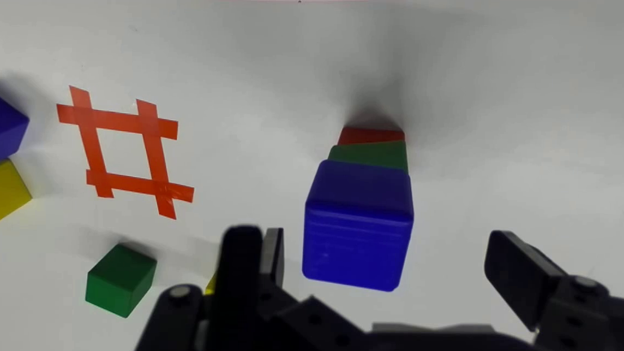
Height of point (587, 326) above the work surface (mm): 220
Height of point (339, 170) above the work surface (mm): 116
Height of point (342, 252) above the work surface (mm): 151
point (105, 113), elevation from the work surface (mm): 0
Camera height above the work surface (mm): 291
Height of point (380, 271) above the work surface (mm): 151
